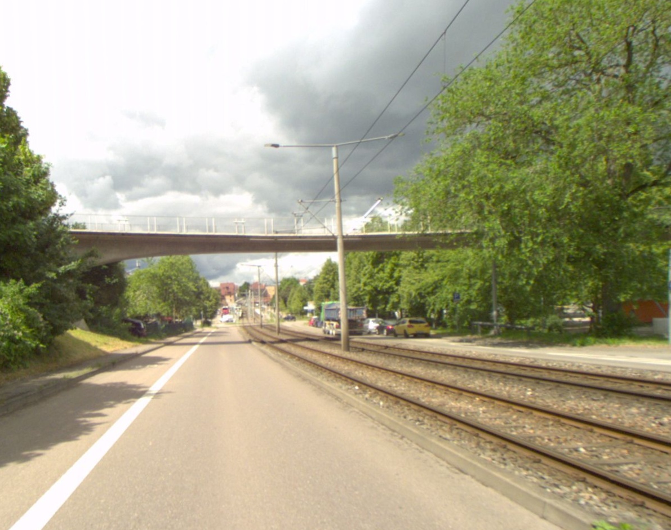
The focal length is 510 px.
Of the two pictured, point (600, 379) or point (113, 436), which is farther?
point (600, 379)

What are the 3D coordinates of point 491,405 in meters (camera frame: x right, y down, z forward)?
(2.67, 2.57, 9.96)

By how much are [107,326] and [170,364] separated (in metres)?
20.8

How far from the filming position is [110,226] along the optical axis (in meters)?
35.9

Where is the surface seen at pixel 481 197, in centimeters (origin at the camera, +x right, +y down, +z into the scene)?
(615, -291, 2611)

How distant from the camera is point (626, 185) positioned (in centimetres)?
2844

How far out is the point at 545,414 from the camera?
9.35m

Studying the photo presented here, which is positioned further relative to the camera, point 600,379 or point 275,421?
point 600,379

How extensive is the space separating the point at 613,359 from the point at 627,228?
7.64m

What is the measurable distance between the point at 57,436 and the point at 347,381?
27.1 feet

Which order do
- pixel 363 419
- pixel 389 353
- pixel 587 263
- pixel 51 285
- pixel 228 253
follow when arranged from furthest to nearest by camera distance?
pixel 228 253, pixel 587 263, pixel 389 353, pixel 51 285, pixel 363 419

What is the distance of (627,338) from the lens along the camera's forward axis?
27779mm

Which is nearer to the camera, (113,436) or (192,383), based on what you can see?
(113,436)

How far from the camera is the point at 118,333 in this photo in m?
35.5

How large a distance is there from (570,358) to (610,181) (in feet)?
34.7

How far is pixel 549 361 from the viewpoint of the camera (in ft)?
64.3

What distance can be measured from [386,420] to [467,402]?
3.11m

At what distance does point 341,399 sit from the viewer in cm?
1014

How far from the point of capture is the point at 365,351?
25408mm

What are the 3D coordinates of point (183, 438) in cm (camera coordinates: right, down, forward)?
(-223, 252, 699)

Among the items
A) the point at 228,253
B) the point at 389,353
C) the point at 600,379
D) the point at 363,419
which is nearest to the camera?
the point at 363,419

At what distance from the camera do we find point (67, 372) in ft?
49.6

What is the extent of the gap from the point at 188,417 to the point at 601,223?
91.7 feet
